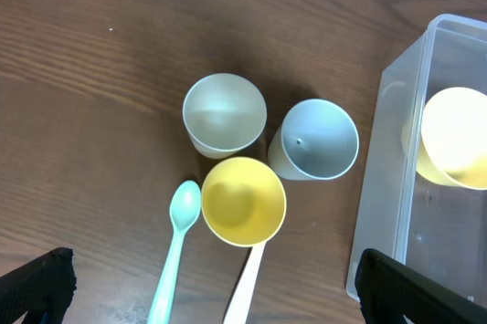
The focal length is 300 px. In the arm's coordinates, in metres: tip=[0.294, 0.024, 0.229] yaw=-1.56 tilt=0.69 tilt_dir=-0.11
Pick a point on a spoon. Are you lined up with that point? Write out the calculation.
Spoon: pixel (185, 203)
Going straight down, the gripper lands at: (185, 240)
Gap right in the picture ≈ -0.002 m
Gap up in the picture ≈ 0.039 m
Picture right, in the arm's axes = (cos(yaw), sin(yaw)) = (cos(-1.56), sin(-1.56)) = (0.011, -1.000)
Picture up, in the arm's axes = (-sin(yaw), cos(yaw)) = (1.000, 0.011)
Move = gap right × picture right + gap up × picture up = -0.002 × (0.011, -1.000) + 0.039 × (1.000, 0.011) = (0.039, 0.002) m
Target = tip + move = (0.294, 0.024) + (0.039, 0.002) = (0.333, 0.026) m
Length of the move = √(0.039² + 0.002²) = 0.039 m
Lined up (within 0.02 m)? 0.039 ≥ 0.02, so no
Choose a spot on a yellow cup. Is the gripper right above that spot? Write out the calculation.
Yellow cup: pixel (242, 190)
Going straight down, the gripper lands at: (185, 240)
Gap right in the picture ≈ 0.062 m
Gap up in the picture ≈ 0.056 m
Picture right, in the arm's axes = (cos(yaw), sin(yaw)) = (cos(-1.56), sin(-1.56)) = (0.011, -1.000)
Picture up, in the arm's axes = (-sin(yaw), cos(yaw)) = (1.000, 0.011)
Move = gap right × picture right + gap up × picture up = 0.062 × (0.011, -1.000) + 0.056 × (1.000, 0.011) = (0.057, -0.061) m
Target = tip + move = (0.294, 0.024) + (0.057, -0.061) = (0.351, -0.037) m
Length of the move = √(0.057² + (-0.061)²) = 0.083 m
Lined up (within 0.02 m)? 0.083 ≥ 0.02, so no
